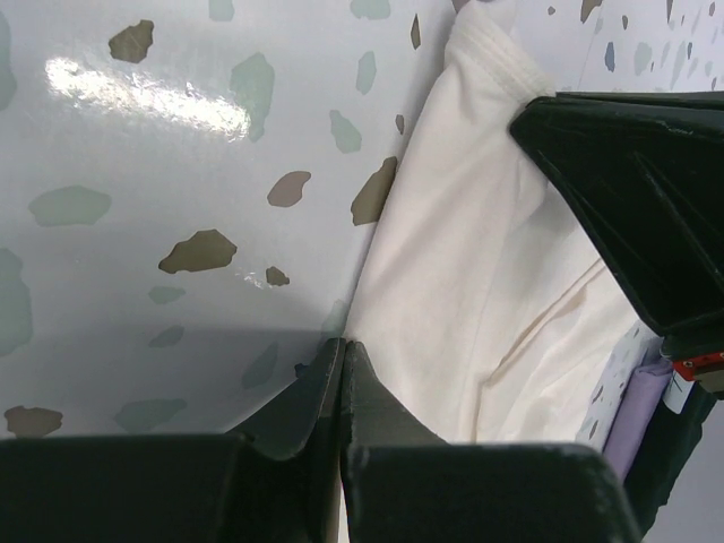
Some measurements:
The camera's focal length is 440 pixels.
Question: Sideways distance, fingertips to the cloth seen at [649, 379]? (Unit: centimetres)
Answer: 27.7 cm to the right

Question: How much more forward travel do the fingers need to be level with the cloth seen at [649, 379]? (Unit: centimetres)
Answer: approx. 12.1 cm

